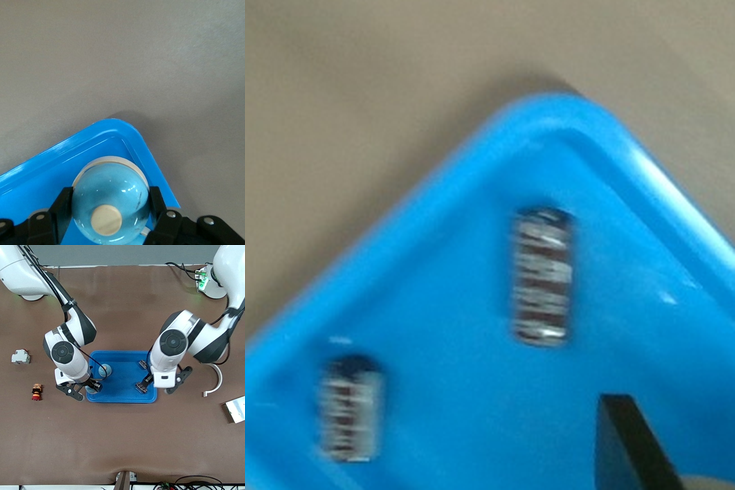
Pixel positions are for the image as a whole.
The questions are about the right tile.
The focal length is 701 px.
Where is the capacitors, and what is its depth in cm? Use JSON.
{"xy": [353, 406], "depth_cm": 34.3}
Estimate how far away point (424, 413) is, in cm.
37.2
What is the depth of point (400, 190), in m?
0.351
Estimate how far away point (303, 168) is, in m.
0.353
